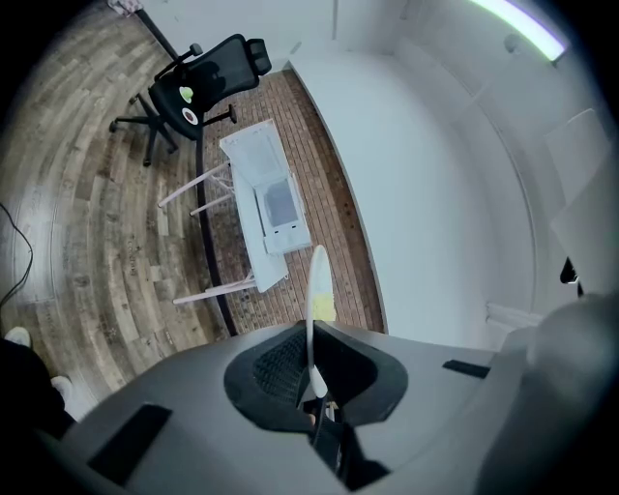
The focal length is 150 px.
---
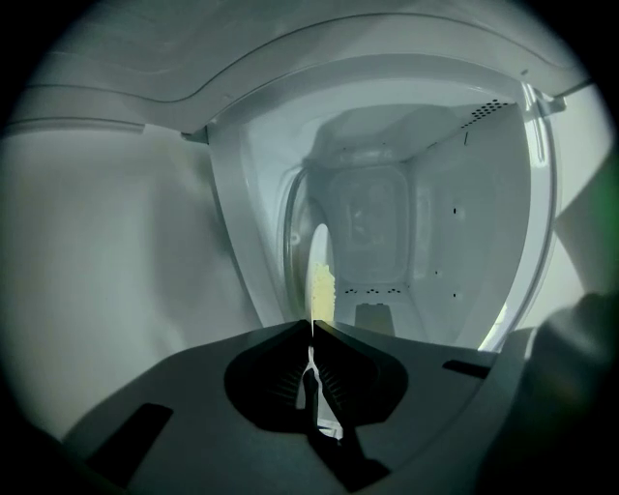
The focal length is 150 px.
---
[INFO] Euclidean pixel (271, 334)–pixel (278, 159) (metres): 0.13
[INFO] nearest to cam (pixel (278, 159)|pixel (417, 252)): pixel (278, 159)
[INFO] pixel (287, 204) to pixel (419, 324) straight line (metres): 0.29
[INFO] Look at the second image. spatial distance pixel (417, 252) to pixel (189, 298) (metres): 0.35
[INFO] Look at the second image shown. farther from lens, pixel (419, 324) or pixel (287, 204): pixel (419, 324)
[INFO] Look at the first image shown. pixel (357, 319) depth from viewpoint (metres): 1.19
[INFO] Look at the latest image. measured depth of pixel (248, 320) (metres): 0.13
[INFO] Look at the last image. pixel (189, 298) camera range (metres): 0.08
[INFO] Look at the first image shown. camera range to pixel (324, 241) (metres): 1.22
